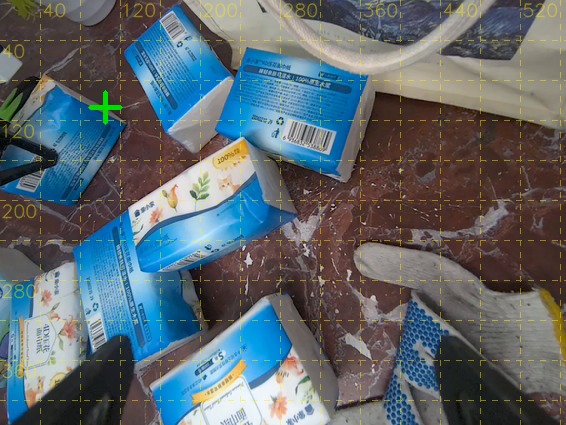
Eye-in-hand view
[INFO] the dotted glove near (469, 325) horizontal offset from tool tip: 0.15 metres right
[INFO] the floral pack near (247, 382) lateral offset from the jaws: 0.03 metres left
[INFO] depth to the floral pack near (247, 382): 0.24 metres
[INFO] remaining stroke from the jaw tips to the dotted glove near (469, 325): 0.11 metres
